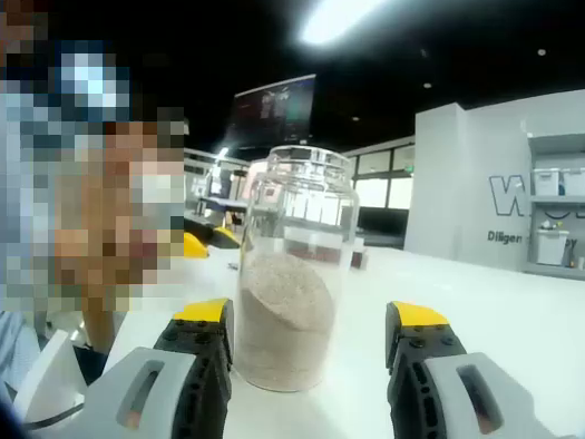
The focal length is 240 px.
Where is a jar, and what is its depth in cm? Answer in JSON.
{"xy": [300, 232], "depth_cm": 12.2}
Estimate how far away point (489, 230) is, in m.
2.059
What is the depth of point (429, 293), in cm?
42.7
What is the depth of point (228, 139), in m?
1.246
